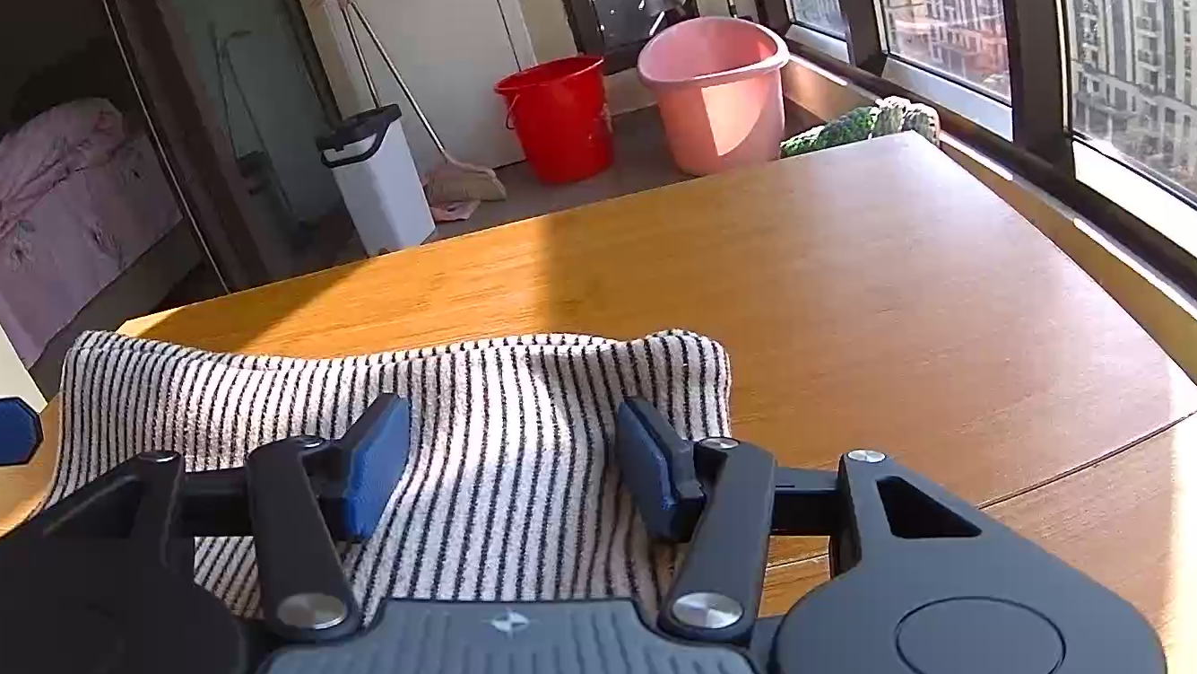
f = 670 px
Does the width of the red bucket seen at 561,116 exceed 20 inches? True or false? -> false
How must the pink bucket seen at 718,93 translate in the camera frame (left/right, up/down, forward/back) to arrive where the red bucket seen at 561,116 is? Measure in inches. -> 14.8 inches to the left, 0.1 inches down, 12.3 inches forward
